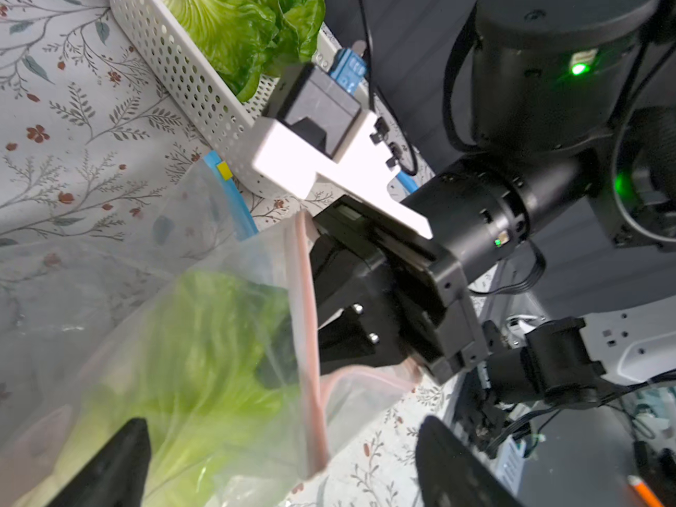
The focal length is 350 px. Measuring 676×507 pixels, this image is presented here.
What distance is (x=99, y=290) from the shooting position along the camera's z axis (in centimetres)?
24.5

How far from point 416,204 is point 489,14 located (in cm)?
7.7

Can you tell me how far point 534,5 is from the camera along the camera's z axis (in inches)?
5.15

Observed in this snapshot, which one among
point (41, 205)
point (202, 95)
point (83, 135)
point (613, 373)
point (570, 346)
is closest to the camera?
point (41, 205)

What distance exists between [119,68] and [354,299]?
357 mm

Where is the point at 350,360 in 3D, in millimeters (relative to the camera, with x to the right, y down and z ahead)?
(4, 48, 175)

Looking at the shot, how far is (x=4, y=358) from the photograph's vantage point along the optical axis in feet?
0.637

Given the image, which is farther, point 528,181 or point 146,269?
point 146,269

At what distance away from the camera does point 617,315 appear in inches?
16.40

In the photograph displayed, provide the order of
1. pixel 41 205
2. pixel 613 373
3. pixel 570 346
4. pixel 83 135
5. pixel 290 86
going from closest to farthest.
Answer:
pixel 290 86 < pixel 41 205 < pixel 83 135 < pixel 613 373 < pixel 570 346

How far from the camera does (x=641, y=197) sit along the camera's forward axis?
18.0 cm

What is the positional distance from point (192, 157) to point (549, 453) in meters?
0.623

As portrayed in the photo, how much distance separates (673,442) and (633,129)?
0.804 m

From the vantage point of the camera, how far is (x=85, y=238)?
0.825 feet

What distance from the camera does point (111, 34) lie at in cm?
34.0

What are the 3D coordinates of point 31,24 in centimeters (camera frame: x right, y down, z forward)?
(-29.3, -20.5, 28.2)

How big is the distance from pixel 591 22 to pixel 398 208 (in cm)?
8.0

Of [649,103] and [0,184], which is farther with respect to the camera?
[0,184]

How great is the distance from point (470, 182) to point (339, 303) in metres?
0.087

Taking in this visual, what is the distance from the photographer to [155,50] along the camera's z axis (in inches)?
12.85

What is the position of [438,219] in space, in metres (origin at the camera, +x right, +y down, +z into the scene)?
(0.045, -0.015, 0.174)

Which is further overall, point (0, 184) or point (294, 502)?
point (294, 502)

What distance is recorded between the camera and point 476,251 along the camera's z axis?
0.577 ft
